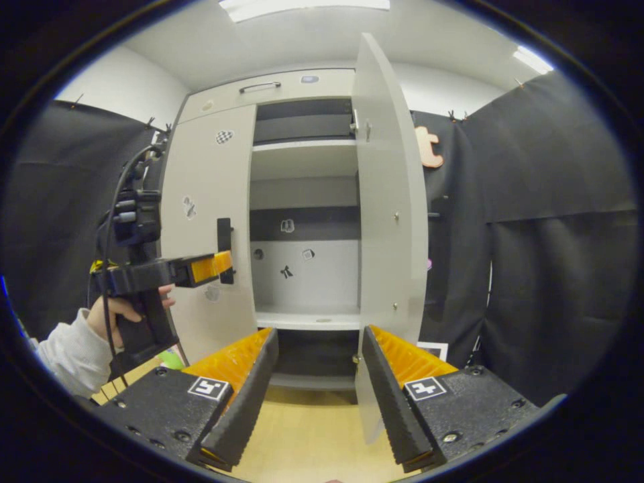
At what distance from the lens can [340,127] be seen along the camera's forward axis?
57.9 centimetres

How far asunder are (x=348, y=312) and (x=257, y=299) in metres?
0.35

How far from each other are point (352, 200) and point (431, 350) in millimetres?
643

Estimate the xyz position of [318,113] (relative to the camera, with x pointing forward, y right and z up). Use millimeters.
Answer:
(493, -6, 400)

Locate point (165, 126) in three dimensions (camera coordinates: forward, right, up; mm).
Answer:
(908, -997, 852)

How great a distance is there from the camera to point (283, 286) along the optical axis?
28.50 inches

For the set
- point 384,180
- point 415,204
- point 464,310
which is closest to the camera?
point 415,204

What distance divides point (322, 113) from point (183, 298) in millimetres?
658

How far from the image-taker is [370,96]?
0.24m

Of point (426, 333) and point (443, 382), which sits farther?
point (426, 333)

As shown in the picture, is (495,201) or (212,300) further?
(495,201)

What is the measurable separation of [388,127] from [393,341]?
8.84 inches

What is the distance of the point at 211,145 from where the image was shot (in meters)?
0.42

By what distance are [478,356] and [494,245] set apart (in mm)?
758

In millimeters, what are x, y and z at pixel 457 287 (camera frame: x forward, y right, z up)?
(891, 670, -252)

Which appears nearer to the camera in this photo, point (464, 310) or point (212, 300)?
point (212, 300)

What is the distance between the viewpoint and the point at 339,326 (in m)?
0.44

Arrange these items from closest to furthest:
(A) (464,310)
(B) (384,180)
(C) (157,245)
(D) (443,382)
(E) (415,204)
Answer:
(D) (443,382) → (E) (415,204) → (B) (384,180) → (C) (157,245) → (A) (464,310)

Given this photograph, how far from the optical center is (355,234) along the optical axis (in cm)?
69.3

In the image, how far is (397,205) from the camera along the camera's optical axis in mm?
194

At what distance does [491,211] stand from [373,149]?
93.3 cm

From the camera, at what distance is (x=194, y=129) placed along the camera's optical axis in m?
0.42

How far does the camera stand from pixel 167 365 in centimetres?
49.5
